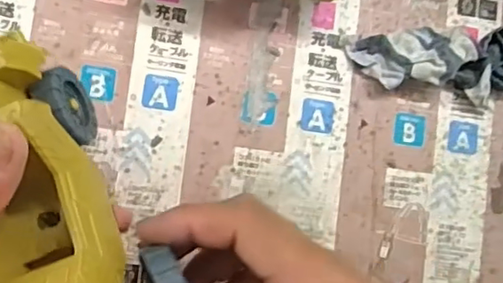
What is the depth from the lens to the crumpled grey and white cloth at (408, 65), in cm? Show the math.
Edge pixels: (343, 47), (491, 73)
True span across the view ~ 9.1 cm
Span in the image = sqrt((491 - 343)**2 + (73 - 47)**2) = 150 px
Focal length ~ 590 px
Depth = focal length * true span / span in the image = 590 * 9.1 / 150 = 35.8 cm
